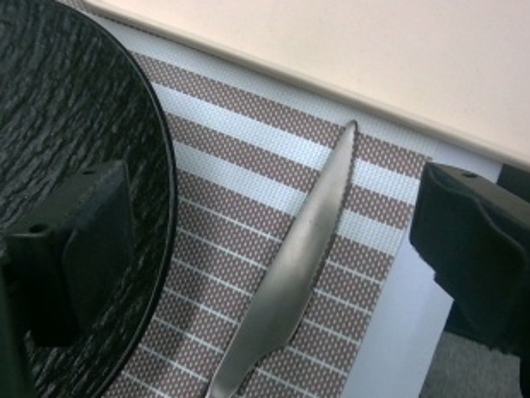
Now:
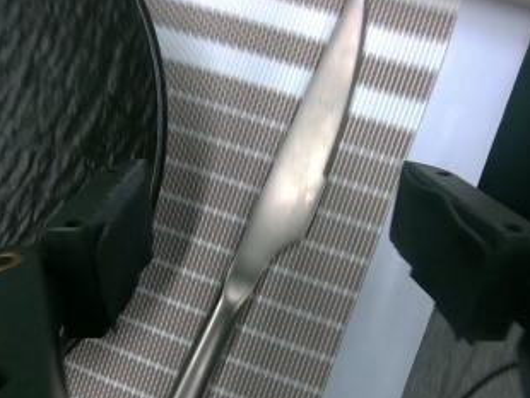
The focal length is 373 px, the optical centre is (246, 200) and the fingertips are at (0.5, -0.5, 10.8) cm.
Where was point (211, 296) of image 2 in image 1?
[197, 391]
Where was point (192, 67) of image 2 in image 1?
[202, 179]
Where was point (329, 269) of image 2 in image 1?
[309, 376]
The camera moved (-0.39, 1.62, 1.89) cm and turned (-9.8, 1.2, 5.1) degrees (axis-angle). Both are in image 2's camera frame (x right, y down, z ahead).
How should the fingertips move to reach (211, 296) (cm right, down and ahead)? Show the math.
Same point in image 1: (197, 391)
Lens distortion: small, but there's too little parallax to triangulate reliably
Depth by eye ~ 14.4 cm
Right of the camera = (x - centre x) * depth / focal length = (211 - 246) * 14.4 / 373 = -1.4 cm
Down from the camera = (y - centre y) * depth / focal length = (296 - 200) * 14.4 / 373 = 3.7 cm
From the fingertips = (right, down, depth) - fingertips = (-1.4, 3.7, 14.4) - (0.5, -0.5, 10.8) = (-1.9, 4.2, 3.6) cm
Is that point where the fingertips would close? no
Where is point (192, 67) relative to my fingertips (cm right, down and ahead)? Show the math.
Same point in image 1: (202, 179)
Lens distortion: small
With the camera's turn undone = (202, 179) rotated by (9.8, -1.2, -5.1) degrees = (188, 118)
Shift in y = 118 - 67 = 51 px
Pixels from centre = 118 - 200 = -82 px
Depth = (focal length * move down - pixels from centre * move ahead) / shift = (373 * 1.62 - (-82) * 1.89) / 51 = (604.26 - (-154.98)) / 51 = 759.24 / 51 = 14.9 cm
Right of the camera = (x - centre x) * depth / focal length = (192 - 246) * 14.9 / 373 = -2.2 cm
Down from the camera = (y - centre y) * depth / focal length = (67 - 200) * 14.9 / 373 = -5.3 cm
From the fingertips = (right, down, depth) - fingertips = (-2.2, -5.3, 14.9) - (0.5, -0.5, 10.8) = (-2.7, -4.8, 4.1) cm
Is that point where the fingertips would close? no
